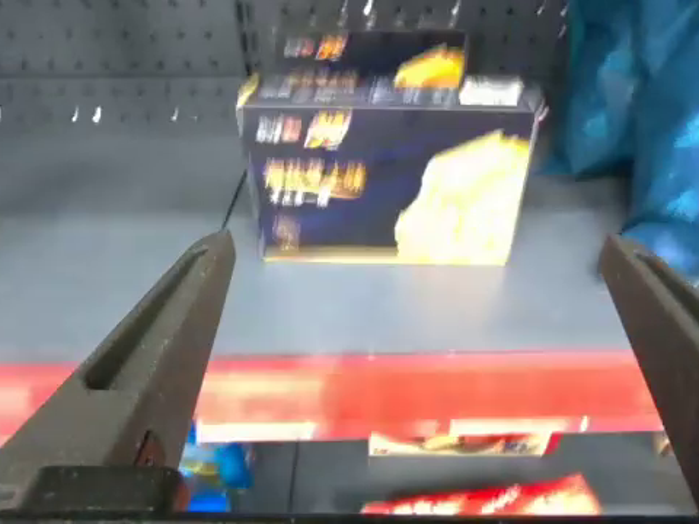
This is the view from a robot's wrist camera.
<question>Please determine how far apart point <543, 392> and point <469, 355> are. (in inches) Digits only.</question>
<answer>1.8</answer>
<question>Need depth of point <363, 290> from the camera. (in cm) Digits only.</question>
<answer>29.8</answer>
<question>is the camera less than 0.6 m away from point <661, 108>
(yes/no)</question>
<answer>Yes</answer>
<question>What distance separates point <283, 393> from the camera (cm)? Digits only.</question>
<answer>25.8</answer>
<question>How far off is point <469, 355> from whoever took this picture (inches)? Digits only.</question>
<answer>10.0</answer>
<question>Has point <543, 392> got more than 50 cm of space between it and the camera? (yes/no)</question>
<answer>No</answer>
